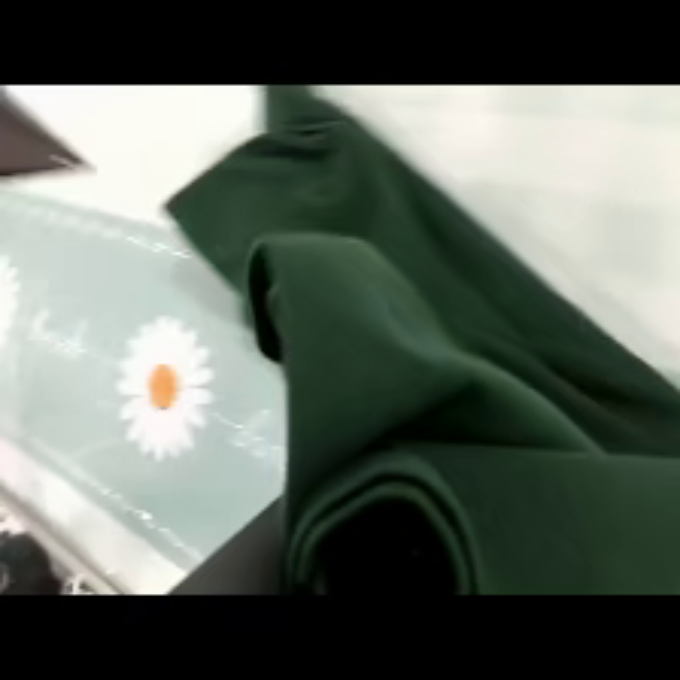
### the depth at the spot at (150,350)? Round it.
The spot at (150,350) is at a depth of 63 centimeters.

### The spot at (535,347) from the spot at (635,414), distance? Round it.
The distance separating the spot at (535,347) and the spot at (635,414) is roughly 6 centimeters.

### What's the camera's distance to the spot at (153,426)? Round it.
In this image, the depth of the spot at (153,426) is roughly 62 centimeters.

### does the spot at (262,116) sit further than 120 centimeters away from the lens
no

